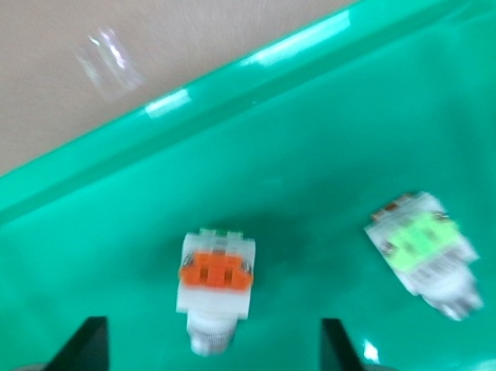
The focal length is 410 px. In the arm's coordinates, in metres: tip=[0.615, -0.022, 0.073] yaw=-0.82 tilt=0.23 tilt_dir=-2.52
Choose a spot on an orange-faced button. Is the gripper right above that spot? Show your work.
Orange-faced button: at (214, 286)
Where the gripper would land: (221, 284)
Error right in the picture ≈ -0.003 m
Error up in the picture ≈ -0.002 m
Picture right, in the arm's axes = (cos(yaw), sin(yaw)) = (cos(-0.82), sin(-0.82)) = (0.682, -0.731)
Picture up, in the arm's axes = (-sin(yaw), cos(yaw)) = (0.731, 0.682)
Move = error right × picture right + error up × picture up = -0.003 × (0.682, -0.731) + (-0.002) × (0.731, 0.682) = (-0.004, 0.001) m
New position = tip + move = (0.615, -0.022) + (-0.004, 0.001) = (0.611, -0.021) m
Distance to move = √((-0.004)² + 0.001²) = 0.004 m
Lined up (within 0.02 m)? 0.004 < 0.02, so yes
